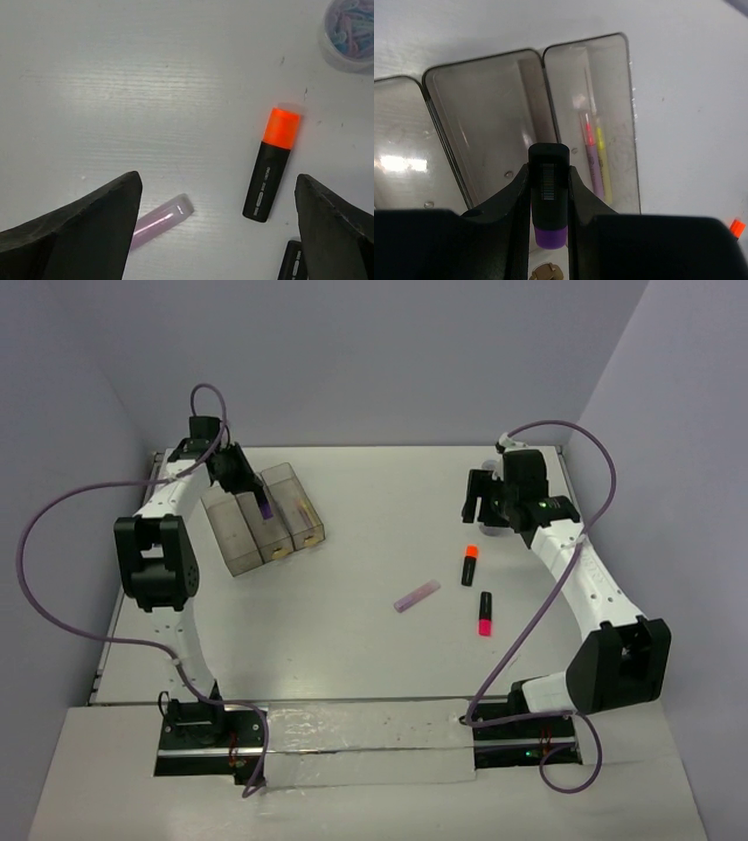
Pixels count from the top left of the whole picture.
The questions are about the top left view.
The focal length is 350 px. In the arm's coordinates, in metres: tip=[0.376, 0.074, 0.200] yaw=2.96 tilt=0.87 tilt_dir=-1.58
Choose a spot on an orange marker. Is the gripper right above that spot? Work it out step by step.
Orange marker: pixel (270, 164)
Spot straight below the gripper: (264, 154)
Error right in the image ≈ 0.006 m
Error up in the image ≈ -0.009 m
Image right, in the arm's axes = (cos(yaw), sin(yaw)) = (cos(2.96), sin(2.96)) = (-0.984, 0.181)
Image up, in the arm's axes = (-sin(yaw), cos(yaw)) = (-0.181, -0.984)
Move = error right × image right + error up × image up = 0.006 × (-0.984, 0.181) + (-0.009) × (-0.181, -0.984) = (-0.004, 0.010) m
New position = tip + move = (0.376, 0.074) + (-0.004, 0.010) = (0.372, 0.084) m
Length of the move = √((-0.004)² + 0.010²) = 0.011 m
Lined up (within 0.02 m)? 0.011 < 0.02, so yes
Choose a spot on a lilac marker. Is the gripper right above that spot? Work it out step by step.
Lilac marker: pixel (161, 221)
Spot straight below the gripper: (264, 154)
Error right in the image ≈ -0.104 m
Error up in the image ≈ -0.069 m
Image right, in the arm's axes = (cos(yaw), sin(yaw)) = (cos(2.96), sin(2.96)) = (-0.984, 0.181)
Image up, in the arm's axes = (-sin(yaw), cos(yaw)) = (-0.181, -0.984)
Move = error right × image right + error up × image up = -0.104 × (-0.984, 0.181) + (-0.069) × (-0.181, -0.984) = (0.115, 0.049) m
New position = tip + move = (0.376, 0.074) + (0.115, 0.049) = (0.491, 0.123) m
Length of the move = √(0.115² + 0.049²) = 0.125 m
Lined up (within 0.02 m)? 0.125 ≥ 0.02, so no
